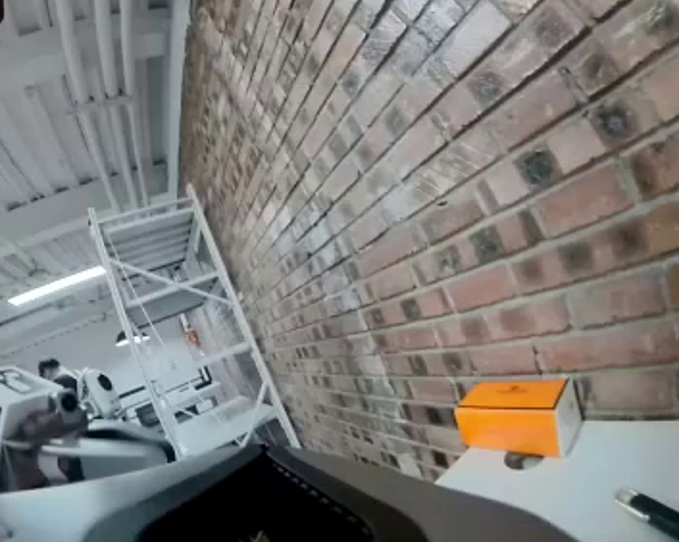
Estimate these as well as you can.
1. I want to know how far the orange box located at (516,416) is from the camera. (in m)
I'd say 0.347 m.
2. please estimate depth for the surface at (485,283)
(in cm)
It's 45.2 cm away.
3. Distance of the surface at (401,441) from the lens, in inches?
I'd say 28.5 in.
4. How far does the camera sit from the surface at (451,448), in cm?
Maybe 58.3 cm.
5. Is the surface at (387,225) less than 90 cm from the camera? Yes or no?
Yes.
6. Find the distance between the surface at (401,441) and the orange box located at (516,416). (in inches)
I'd say 18.5 in.
